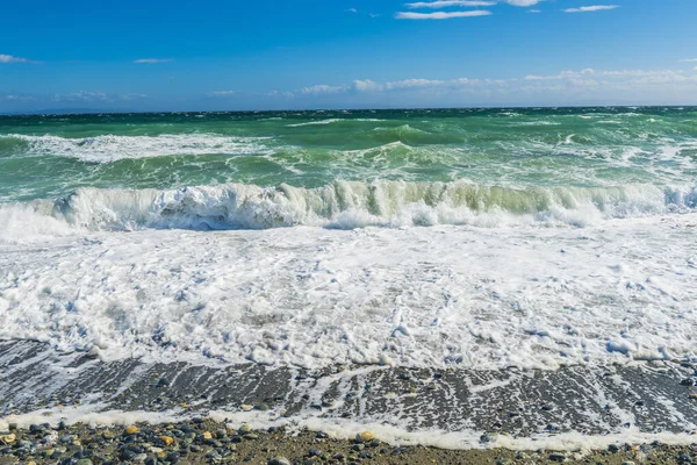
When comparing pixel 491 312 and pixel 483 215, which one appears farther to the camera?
pixel 483 215

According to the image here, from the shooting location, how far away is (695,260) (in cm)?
702

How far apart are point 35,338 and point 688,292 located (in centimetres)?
731

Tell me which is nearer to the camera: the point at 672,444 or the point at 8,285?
the point at 672,444

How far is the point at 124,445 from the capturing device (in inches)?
137

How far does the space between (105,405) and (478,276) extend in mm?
4539

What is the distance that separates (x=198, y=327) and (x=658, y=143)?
2170 cm

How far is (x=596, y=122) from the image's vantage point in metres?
30.3

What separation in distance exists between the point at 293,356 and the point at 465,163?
1259 centimetres

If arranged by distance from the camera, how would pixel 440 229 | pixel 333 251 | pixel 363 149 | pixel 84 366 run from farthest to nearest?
pixel 363 149 > pixel 440 229 > pixel 333 251 > pixel 84 366

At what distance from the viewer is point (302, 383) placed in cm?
431

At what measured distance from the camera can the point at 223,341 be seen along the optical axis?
5012 mm

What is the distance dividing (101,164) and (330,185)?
356 inches

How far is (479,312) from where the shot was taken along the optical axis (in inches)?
217

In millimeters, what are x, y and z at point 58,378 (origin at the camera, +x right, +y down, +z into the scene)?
(-2579, 1297, 4434)

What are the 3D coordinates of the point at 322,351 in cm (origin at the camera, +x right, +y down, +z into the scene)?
(-25, 114, 477)

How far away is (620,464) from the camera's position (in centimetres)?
328

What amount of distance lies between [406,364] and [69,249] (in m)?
6.29

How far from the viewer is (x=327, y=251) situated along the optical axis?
7.81 m

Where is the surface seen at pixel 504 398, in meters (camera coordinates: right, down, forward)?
(1.27, 1.34, 4.04)

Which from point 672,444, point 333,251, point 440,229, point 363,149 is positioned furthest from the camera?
point 363,149

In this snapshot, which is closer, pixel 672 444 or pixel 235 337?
pixel 672 444

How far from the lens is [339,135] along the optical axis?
24172 mm
